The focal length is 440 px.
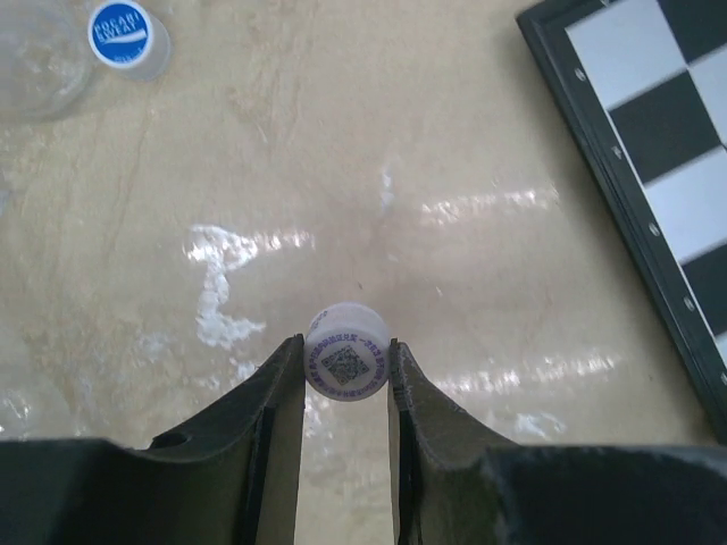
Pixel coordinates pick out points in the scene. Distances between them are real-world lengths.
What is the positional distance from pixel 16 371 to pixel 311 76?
0.680ft

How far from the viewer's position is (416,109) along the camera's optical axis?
20.1 cm

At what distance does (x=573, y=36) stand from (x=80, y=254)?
0.242 metres

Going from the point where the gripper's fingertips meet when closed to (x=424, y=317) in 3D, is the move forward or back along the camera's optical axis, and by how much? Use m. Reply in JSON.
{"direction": "forward", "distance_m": 0.062}

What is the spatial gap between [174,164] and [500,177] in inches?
6.00

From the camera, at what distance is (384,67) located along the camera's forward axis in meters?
0.200

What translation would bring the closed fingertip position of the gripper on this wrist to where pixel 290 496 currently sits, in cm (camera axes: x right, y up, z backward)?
(-1.0, -2.6, 4.7)

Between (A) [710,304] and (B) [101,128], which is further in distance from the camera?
(B) [101,128]

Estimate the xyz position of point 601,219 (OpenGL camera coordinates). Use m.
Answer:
(0.106, 0.026, -0.202)

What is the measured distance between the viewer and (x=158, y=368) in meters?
0.218

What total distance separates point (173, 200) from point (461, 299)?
145 mm

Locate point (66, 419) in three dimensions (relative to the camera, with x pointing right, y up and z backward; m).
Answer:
(-0.155, -0.073, -0.223)

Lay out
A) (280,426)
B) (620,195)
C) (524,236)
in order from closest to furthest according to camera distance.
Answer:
(280,426) → (620,195) → (524,236)

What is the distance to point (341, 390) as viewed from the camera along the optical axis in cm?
14.0

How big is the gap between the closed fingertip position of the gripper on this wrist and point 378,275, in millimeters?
67

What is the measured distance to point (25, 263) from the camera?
21.6cm

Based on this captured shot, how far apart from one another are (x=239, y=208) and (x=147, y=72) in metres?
0.073

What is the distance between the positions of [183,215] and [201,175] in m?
0.021

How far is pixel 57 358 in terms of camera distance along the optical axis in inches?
8.65

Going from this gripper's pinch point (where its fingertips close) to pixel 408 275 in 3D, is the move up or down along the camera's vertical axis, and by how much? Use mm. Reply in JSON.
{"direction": "up", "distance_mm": 25}

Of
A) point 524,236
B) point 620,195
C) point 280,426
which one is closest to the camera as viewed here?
point 280,426

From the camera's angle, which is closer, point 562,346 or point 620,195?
point 620,195

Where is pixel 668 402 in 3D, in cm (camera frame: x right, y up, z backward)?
(14.2, -6.0, -20.9)

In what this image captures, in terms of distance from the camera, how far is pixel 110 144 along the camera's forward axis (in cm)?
20.8

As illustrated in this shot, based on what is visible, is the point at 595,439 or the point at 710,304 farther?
the point at 595,439

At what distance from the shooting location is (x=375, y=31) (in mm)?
198

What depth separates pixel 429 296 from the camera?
0.209m
